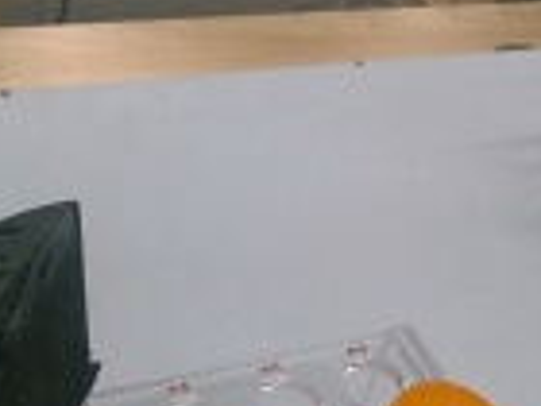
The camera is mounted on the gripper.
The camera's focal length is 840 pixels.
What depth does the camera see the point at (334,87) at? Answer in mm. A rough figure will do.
Around 465 millimeters.
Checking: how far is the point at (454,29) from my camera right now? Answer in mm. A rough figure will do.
Around 593 millimeters.
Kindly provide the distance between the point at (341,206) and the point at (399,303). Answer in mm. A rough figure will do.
Around 61 millimeters.
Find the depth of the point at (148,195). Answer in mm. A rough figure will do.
Around 365 millimeters.
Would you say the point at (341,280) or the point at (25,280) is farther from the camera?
The point at (341,280).
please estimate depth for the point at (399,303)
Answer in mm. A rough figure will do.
Around 337 millimeters.
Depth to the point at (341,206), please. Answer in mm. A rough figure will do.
Around 381 millimeters.
